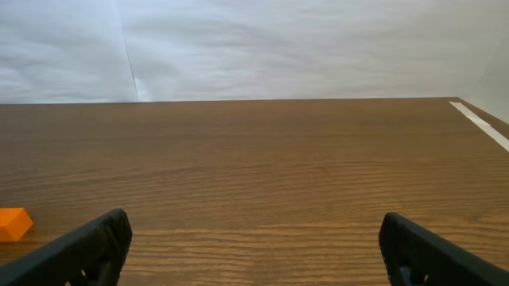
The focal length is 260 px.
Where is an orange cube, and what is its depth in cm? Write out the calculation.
Position in the image: (17, 222)
Endpoints: (16, 208), (16, 241)
Size in pixels = 241 - 208 = 33 px
True size ≈ 3.7 cm
Distance = focal length · true size / size in pixels = 260 · 3.7 / 33 = 29.2 cm
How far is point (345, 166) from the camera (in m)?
0.41
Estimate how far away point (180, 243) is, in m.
0.29
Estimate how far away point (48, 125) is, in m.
0.52
